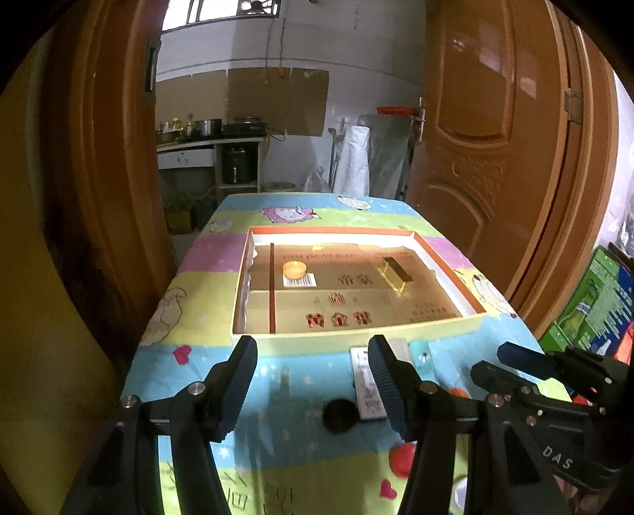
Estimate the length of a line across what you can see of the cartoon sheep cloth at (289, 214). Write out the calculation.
Actual span ≈ 11.7 cm
Edge pixels: (264, 214), (317, 214)
Span in pixels = 317 − 264 = 53 px
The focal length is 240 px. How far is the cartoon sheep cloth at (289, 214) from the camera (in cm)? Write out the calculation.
Depth = focal length × actual span / span in pixels = 240 × 11.7 / 53 = 53.0 cm
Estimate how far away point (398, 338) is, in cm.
23.4
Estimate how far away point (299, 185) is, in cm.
211.0
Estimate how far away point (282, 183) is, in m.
2.032
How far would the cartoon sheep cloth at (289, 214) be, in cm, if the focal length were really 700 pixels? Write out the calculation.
Depth = focal length × actual span / span in pixels = 700 × 11.7 / 53 = 154.5 cm
